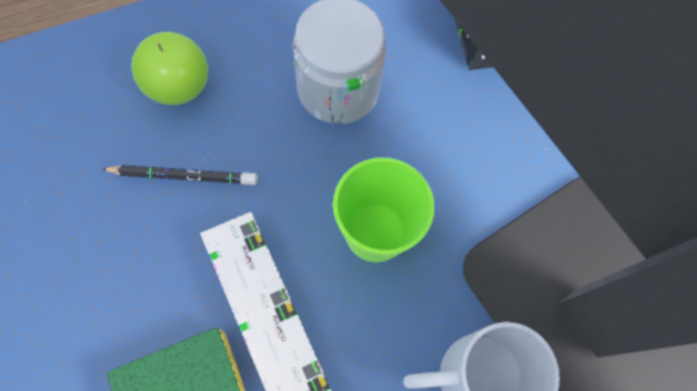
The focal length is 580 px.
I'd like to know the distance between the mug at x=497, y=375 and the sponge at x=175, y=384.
25.9 cm.
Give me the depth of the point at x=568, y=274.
50.8 cm.
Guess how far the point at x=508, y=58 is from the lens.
41.8 cm.
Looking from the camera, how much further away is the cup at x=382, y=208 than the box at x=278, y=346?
7.4 cm.
